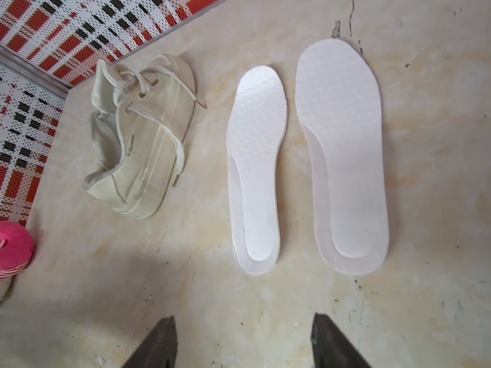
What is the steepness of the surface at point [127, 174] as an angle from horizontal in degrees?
80
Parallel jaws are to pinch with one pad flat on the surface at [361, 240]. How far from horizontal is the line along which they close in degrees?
85
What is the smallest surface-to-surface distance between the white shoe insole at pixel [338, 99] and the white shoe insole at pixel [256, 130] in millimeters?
18
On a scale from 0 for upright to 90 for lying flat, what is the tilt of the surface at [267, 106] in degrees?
86
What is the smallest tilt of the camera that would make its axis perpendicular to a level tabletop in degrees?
37
